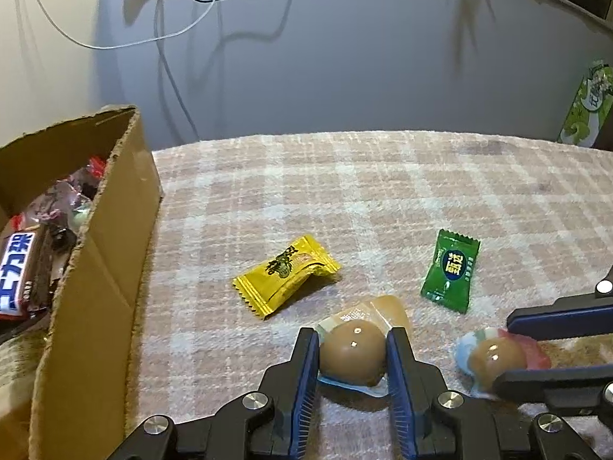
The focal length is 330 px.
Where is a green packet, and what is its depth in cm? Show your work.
Position in the image: (446, 284)
Opposite edges: (431, 264), (471, 276)
Span in the image = sqrt((471 - 431)**2 + (276 - 264)**2) = 42 px
True span ~ 2.2 cm
Depth = focal length * true span / span in the image = 330 * 2.2 / 42 = 17.3 cm
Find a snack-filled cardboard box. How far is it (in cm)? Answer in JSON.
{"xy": [96, 330], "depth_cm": 9.0}
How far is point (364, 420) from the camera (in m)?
0.12
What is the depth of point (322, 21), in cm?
50.5
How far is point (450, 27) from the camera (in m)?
0.56
